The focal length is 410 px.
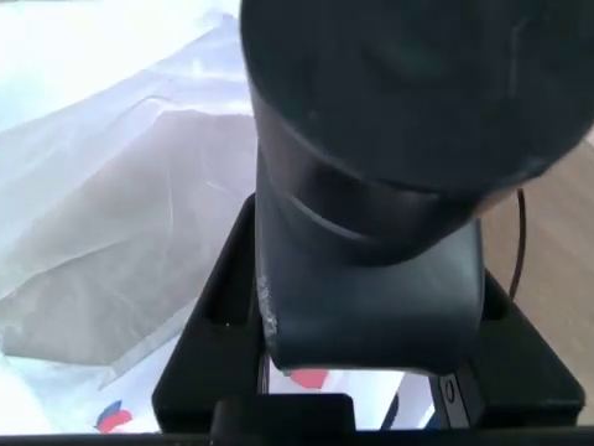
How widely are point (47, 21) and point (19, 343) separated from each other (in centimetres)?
18.8

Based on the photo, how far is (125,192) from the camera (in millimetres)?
275

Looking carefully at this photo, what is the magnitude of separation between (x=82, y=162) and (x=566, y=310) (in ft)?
1.21

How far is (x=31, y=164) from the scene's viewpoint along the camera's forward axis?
0.24m

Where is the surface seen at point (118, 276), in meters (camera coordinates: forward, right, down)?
(0.274, -0.121, 0.036)

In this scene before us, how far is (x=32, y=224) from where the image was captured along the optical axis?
0.825ft

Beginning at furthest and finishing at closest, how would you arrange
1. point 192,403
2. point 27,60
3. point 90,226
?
point 90,226
point 27,60
point 192,403

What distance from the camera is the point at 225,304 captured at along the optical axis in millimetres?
87

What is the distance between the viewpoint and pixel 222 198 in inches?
11.64

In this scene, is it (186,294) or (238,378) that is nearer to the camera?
(238,378)

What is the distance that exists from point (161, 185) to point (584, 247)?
1.098 ft

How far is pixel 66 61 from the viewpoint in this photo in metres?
0.20

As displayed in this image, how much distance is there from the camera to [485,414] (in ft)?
0.23

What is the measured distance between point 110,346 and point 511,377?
0.25 meters

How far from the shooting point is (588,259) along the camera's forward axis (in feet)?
1.06

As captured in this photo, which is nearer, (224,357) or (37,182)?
(224,357)

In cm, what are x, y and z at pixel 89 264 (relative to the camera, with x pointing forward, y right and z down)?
(27.1, -13.8, 2.8)

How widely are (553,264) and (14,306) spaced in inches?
15.20

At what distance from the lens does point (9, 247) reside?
9.74 inches

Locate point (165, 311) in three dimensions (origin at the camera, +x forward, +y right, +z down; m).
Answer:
(0.275, -0.089, 0.060)

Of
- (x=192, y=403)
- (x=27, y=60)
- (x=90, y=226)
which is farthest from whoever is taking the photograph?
(x=90, y=226)

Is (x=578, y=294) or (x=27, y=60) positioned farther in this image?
(x=578, y=294)
